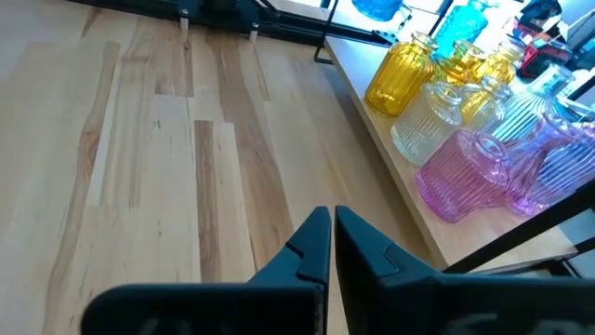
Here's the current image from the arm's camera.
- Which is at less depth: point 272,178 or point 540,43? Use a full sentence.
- Comparing point 272,178 with point 540,43, the nearer to the camera is point 272,178.
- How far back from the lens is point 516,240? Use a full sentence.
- Measured from the camera, point 516,240 is 21.1 centimeters away.
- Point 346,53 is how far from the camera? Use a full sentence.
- The estimated depth of point 346,53 from the camera is 47.8 centimeters.
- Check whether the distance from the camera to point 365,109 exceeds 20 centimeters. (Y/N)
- Y.
